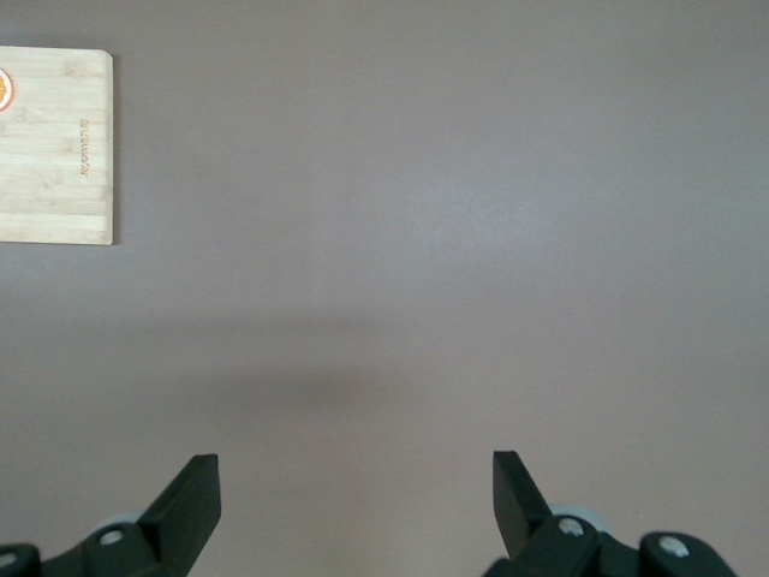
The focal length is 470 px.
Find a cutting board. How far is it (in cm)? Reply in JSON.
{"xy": [54, 90], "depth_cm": 57.2}
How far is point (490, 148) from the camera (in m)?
0.582
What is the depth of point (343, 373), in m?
0.607
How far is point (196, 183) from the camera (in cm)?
59.3
